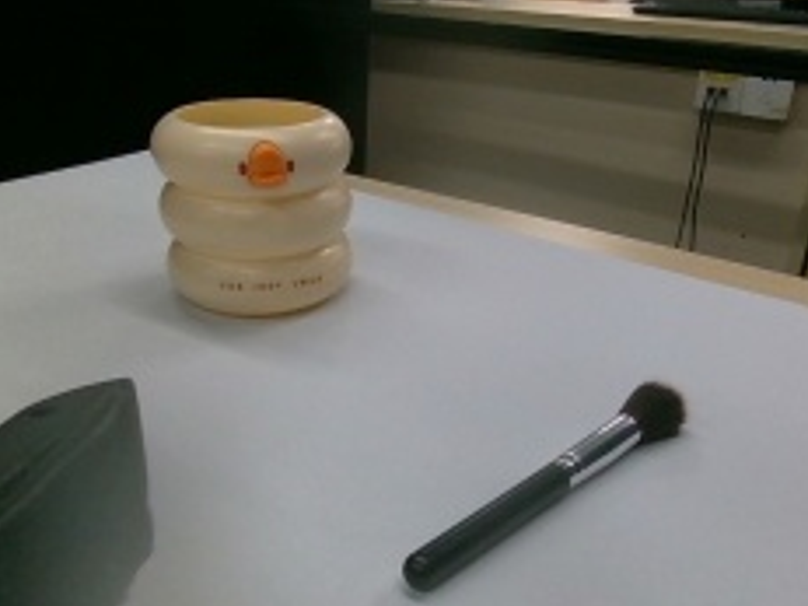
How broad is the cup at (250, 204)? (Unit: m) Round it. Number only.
0.09
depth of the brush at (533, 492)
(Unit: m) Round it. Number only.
0.27
